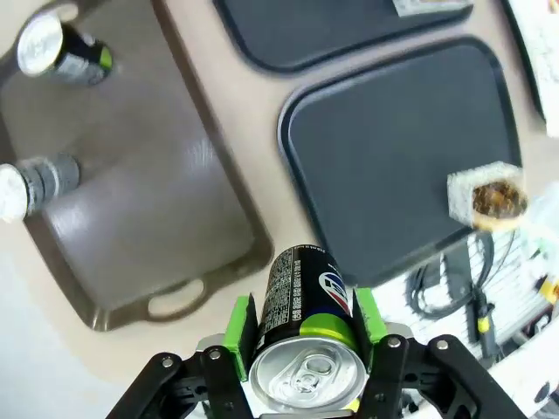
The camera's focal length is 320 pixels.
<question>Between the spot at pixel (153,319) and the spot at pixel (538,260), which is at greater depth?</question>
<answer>the spot at pixel (538,260)</answer>
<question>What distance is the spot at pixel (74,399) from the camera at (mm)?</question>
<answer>441 millimetres</answer>
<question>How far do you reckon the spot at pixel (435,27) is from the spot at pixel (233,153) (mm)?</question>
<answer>307 millimetres</answer>
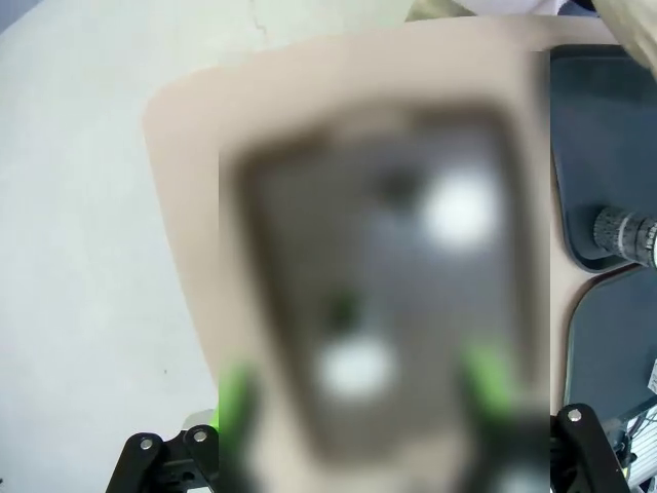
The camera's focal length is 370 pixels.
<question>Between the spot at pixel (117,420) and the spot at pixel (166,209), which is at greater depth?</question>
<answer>the spot at pixel (117,420)</answer>
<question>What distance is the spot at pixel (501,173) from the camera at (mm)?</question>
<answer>348 millimetres</answer>
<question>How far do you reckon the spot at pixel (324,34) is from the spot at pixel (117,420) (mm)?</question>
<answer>564 millimetres</answer>
